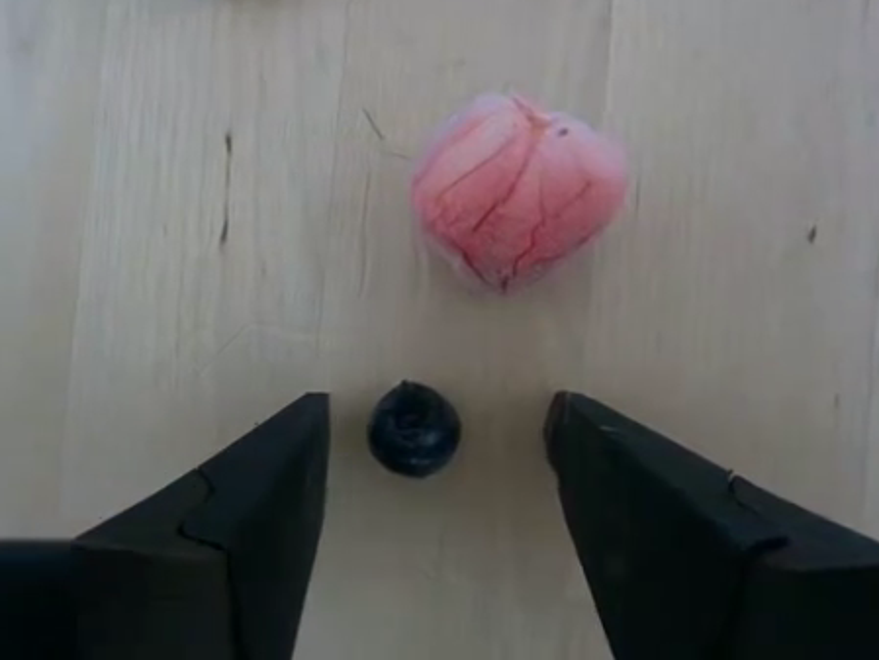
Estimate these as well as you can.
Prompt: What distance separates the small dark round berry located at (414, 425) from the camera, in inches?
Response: About 4.1 inches.

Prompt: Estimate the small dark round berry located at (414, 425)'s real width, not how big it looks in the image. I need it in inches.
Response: About 0.6 inches.

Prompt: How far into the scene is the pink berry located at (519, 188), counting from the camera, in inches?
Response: About 3.5 inches.

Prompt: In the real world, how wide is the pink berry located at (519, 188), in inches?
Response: About 1.0 inches.

